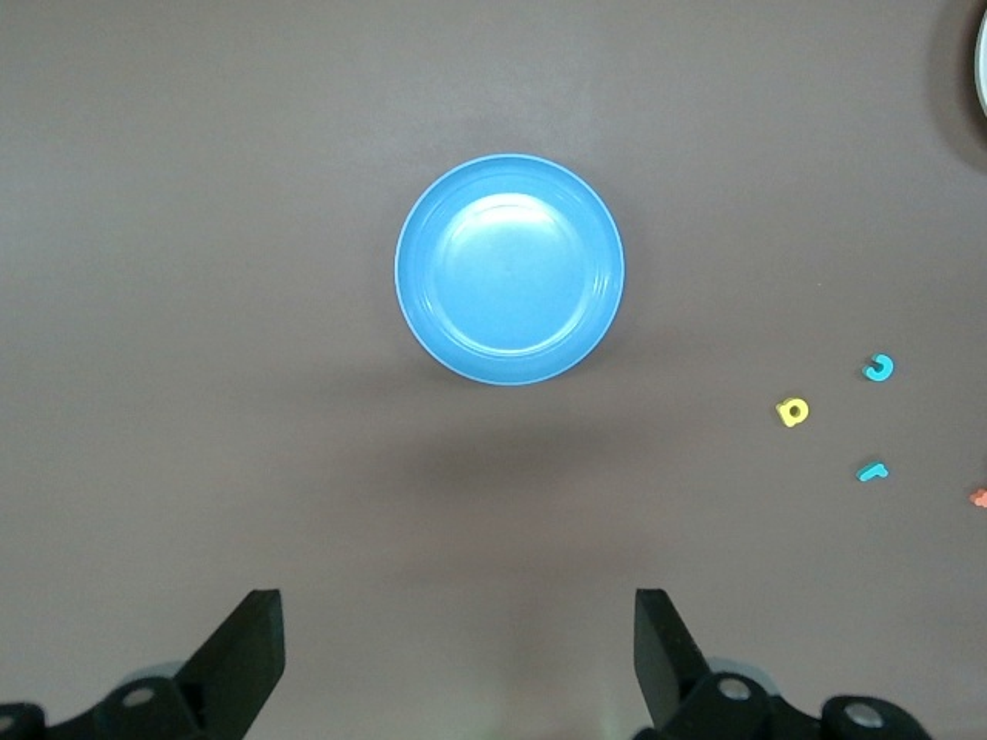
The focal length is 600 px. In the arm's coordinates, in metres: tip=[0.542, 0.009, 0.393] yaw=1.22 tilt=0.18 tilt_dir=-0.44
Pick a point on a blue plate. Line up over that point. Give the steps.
Blue plate: pixel (509, 262)
Where the gripper would land: (493, 332)
Offset right in the picture ~ 0.016 m
Offset up in the picture ~ 0.061 m
Picture right, in the arm's axes = (cos(yaw), sin(yaw)) = (cos(1.22), sin(1.22)) = (0.344, 0.939)
Picture up, in the arm's axes = (-sin(yaw), cos(yaw)) = (-0.939, 0.344)
Move = offset right * picture right + offset up * picture up = 0.016 * (0.344, 0.939) + 0.061 * (-0.939, 0.344) = (-0.052, 0.036) m
Target = tip + move = (0.542, 0.009) + (-0.052, 0.036) = (0.490, 0.045) m
Distance to move = sqrt((-0.052)**2 + 0.036**2) = 0.063 m
Lined up before the move (within 0.02 m)? 0.063 >= 0.02, so no
